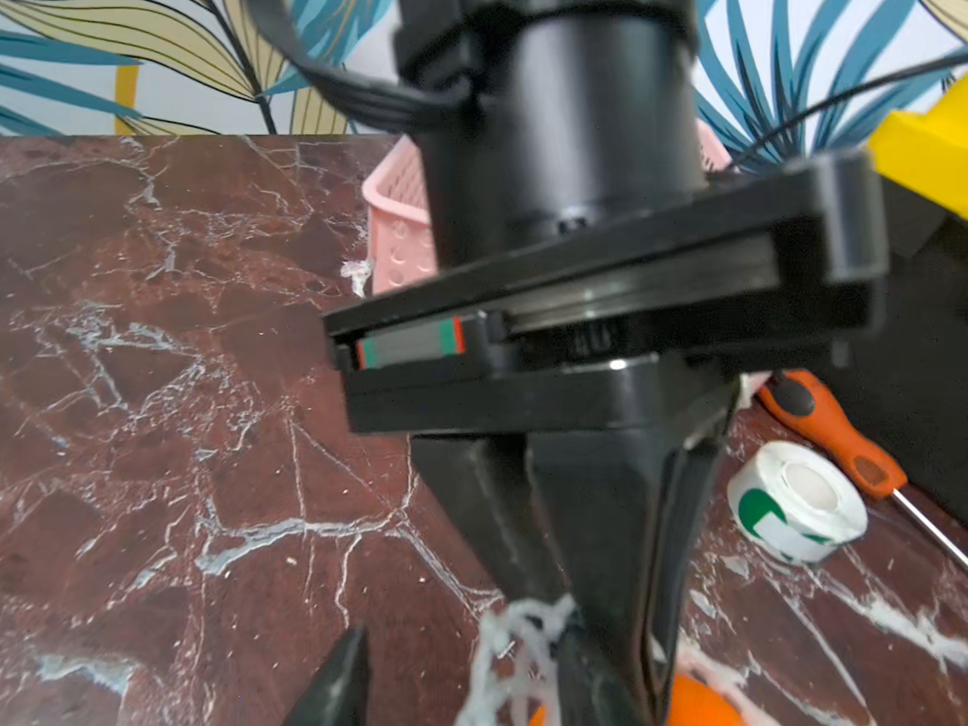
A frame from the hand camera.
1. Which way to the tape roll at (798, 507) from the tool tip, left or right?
right
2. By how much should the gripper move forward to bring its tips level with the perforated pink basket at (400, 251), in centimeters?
approximately 19.8 cm
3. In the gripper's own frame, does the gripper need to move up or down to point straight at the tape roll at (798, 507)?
down
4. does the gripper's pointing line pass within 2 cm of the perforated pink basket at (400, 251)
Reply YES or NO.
NO
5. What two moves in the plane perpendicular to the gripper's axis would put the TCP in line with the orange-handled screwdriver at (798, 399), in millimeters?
209 mm to the right; 54 mm down
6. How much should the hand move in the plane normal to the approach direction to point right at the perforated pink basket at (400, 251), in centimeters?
3.6 cm to the left; 3.1 cm up
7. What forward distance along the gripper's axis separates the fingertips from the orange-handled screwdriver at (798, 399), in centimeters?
approximately 19.9 cm
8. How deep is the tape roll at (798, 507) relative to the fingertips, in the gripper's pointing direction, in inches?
approximately 4.6 in
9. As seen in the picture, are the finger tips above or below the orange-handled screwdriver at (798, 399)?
below
